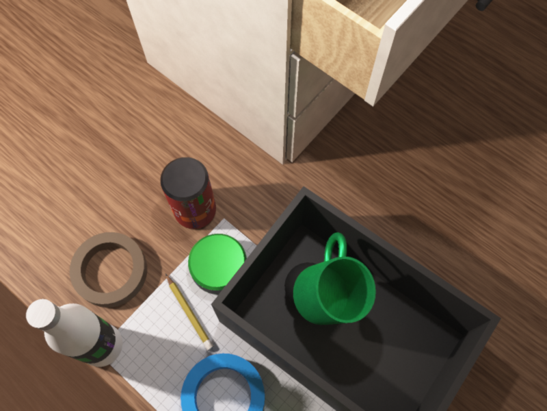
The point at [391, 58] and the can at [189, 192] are 0.336 m apart.
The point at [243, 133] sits 0.945 m from the camera.
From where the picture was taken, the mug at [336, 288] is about 0.790 m away.
